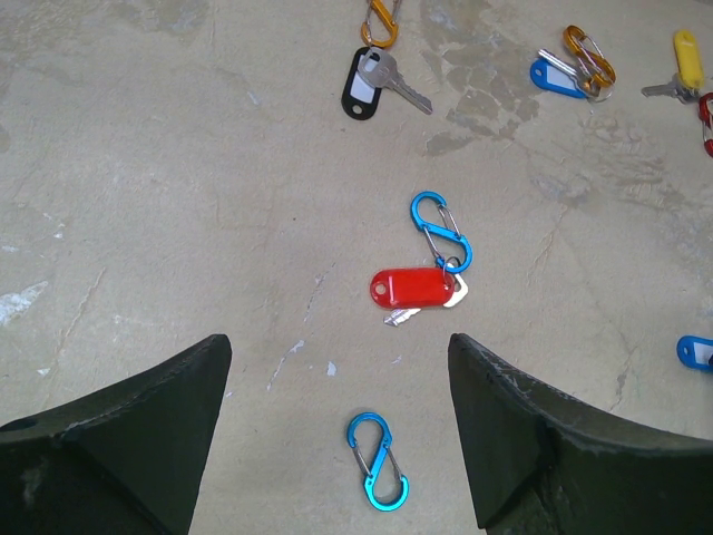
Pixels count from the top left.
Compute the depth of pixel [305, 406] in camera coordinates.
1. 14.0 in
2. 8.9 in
2. 8.9 in
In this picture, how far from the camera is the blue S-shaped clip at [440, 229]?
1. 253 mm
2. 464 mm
1. 253 mm
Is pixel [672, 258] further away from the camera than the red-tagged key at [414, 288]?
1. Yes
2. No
1. Yes
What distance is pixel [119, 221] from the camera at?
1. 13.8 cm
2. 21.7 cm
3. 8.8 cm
2. 21.7 cm
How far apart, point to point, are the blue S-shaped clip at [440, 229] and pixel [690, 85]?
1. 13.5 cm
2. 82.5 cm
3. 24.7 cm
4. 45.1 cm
3. 24.7 cm
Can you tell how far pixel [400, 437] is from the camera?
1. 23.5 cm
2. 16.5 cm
1. 23.5 cm
